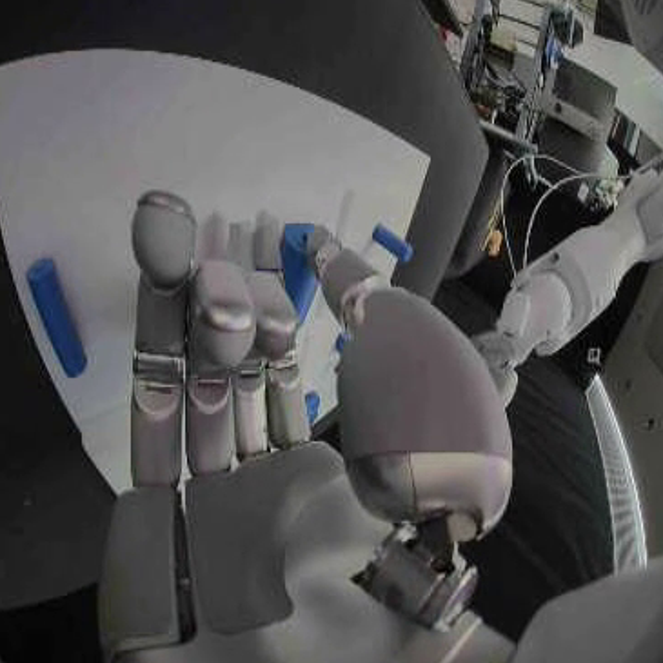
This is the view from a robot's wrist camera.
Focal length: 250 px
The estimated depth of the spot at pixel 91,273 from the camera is eight centimetres.
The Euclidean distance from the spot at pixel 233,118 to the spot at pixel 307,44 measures six centimetres.
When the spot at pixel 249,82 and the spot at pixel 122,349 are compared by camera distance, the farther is the spot at pixel 122,349.
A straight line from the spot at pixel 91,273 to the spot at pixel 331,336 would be twenty-five centimetres long.
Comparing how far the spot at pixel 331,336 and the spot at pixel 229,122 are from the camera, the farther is the spot at pixel 331,336.
